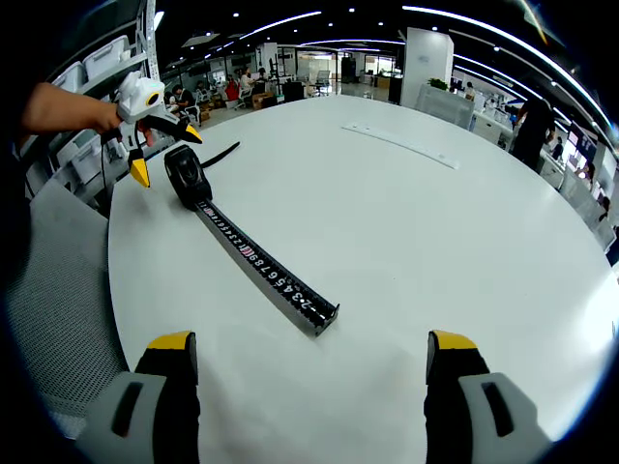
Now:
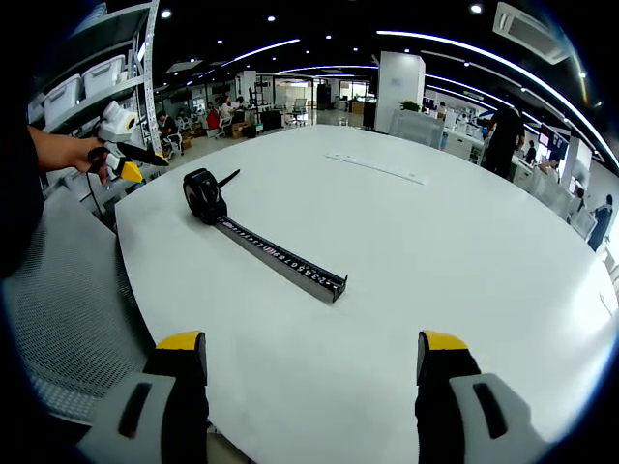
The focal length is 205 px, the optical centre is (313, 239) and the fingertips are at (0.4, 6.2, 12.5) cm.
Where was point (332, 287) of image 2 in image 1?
[319, 316]
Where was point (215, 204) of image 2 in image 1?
[195, 186]
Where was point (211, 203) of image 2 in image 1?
[190, 185]
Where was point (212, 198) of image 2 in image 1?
[191, 180]
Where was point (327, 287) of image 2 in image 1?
[311, 315]
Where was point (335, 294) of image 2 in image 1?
[322, 325]
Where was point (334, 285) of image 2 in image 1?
[321, 314]
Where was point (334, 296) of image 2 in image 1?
[320, 328]
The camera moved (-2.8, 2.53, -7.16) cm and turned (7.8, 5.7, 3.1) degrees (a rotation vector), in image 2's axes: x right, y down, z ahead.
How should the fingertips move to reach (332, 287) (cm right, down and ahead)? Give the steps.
Match in image 1: (319, 316)
Lens distortion: small
Without the rotation = (319, 316) rotated by (-7.8, -5.7, -3.1) degrees = (304, 350)
Disparity in y = 350 - 287 = 63 px
Pixels from centre = 350 - 239 = 111 px
Depth = (focal length * move down - pixels from centre * move ahead) / disparity = (205 * 2.53 - 111 * (-7.16)) / 63 = (518.65 - (-794.76)) / 63 = 1313.41 / 63 = 20.8 cm
Right of the camera ≈ 2.1 cm
Down from the camera ≈ 5.0 cm
From the fingertips = (right, down, depth) - fingertips = (2.1, 5.0, 20.8) - (0.4, 6.2, 12.5) = (1.7, -1.2, 8.3) cm
Between the fingers? no
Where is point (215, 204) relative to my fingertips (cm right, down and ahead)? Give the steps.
Match in image 1: (195, 186)
Lens distortion: too large to triangulate
Estimated depth ≈ 30.3 cm
Right of the camera ≈ -15.9 cm
Down from the camera ≈ -5.7 cm
From the fingertips = (right, down, depth) - fingertips = (-15.9, -5.7, 30.3) - (0.4, 6.2, 12.5) = (-16.3, -11.9, 17.8) cm
Between the fingers? no
